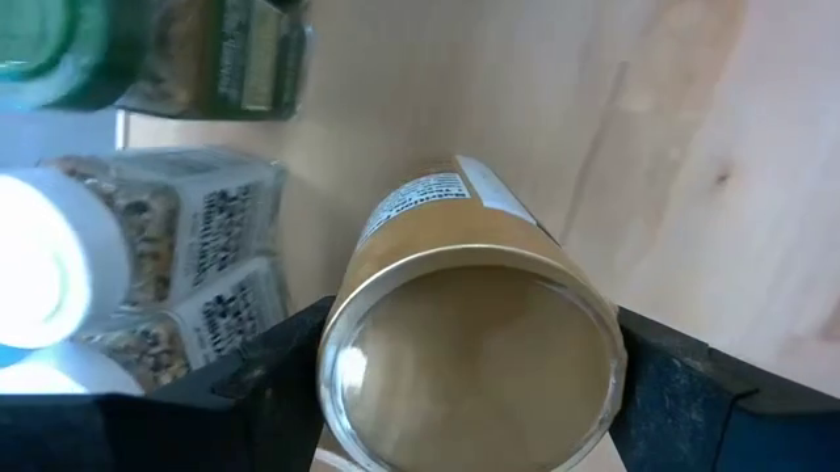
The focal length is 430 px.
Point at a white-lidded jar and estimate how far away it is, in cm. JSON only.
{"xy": [38, 274], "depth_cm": 9.4}
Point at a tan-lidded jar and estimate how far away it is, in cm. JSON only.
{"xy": [469, 353], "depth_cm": 7.9}
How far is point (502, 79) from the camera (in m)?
0.17
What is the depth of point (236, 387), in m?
0.06
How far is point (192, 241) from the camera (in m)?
0.13
